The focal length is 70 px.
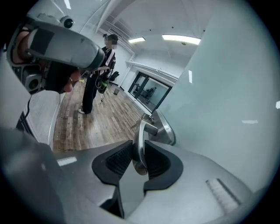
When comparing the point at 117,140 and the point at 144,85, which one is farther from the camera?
the point at 144,85

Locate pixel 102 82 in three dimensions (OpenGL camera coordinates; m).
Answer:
(-0.639, 0.449, -0.968)

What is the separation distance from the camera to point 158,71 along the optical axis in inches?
90.03

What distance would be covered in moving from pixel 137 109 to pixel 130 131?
1.30m

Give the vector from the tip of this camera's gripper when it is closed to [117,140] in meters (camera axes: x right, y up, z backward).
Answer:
(-0.407, -0.494, -0.984)

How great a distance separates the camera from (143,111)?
9.668ft

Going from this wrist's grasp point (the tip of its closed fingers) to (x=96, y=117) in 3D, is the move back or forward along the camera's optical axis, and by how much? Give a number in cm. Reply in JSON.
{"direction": "forward", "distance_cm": 108.6}

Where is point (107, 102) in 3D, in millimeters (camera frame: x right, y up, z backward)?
(-1011, 221, -1889)

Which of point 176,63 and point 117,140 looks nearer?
point 117,140

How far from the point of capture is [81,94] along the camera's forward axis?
1.38m

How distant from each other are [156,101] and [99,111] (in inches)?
91.27

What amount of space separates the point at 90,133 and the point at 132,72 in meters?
3.76

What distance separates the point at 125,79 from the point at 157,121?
426.7cm

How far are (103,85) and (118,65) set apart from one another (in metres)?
3.20

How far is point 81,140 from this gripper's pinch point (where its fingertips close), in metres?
1.06

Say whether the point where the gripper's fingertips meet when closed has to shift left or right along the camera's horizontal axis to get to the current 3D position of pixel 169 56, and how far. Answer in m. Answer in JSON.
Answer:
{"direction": "right", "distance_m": 1.213}

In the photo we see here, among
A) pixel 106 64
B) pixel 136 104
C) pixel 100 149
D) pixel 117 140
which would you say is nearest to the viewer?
pixel 100 149

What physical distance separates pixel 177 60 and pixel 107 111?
10.037 ft

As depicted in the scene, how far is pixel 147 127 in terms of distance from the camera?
130 millimetres

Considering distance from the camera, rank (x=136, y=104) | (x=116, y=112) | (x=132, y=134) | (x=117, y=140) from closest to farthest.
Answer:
(x=117, y=140), (x=132, y=134), (x=116, y=112), (x=136, y=104)

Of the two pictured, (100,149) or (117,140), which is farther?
(117,140)

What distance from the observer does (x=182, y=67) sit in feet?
6.46

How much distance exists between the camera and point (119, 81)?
12.757 feet

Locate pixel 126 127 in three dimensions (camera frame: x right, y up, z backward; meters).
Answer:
(-0.327, -0.419, -1.511)

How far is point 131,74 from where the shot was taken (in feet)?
11.89

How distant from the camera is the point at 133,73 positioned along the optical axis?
355.8cm

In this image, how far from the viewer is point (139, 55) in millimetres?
3252
